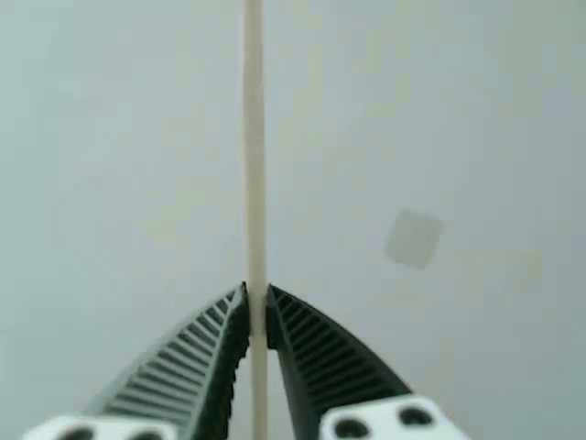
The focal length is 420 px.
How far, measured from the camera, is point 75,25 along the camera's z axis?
13.09 inches

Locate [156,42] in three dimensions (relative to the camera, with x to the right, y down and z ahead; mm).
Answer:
(-105, -140, 336)

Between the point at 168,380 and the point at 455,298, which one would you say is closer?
the point at 168,380

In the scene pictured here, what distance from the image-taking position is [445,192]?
0.410 meters

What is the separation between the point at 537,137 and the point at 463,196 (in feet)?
0.293

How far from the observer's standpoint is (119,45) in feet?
1.103

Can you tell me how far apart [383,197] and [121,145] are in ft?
0.795

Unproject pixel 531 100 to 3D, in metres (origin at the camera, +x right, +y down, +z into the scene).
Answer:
(0.231, -0.110, 0.395)

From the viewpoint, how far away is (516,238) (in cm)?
41.9

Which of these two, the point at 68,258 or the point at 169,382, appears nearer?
the point at 169,382

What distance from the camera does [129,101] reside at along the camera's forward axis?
1.137ft

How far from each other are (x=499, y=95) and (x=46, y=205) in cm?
42.2

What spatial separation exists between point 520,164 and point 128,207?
37.4 centimetres

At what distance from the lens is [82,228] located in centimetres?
37.3

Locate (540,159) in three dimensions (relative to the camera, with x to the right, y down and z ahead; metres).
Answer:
(0.249, -0.056, 0.411)

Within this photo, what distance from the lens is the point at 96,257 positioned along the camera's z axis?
380 millimetres

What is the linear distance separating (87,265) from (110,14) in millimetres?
215

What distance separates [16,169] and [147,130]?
119 mm

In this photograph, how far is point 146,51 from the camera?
0.337 meters

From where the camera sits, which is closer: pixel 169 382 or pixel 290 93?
pixel 169 382

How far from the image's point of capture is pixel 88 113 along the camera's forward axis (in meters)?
0.348
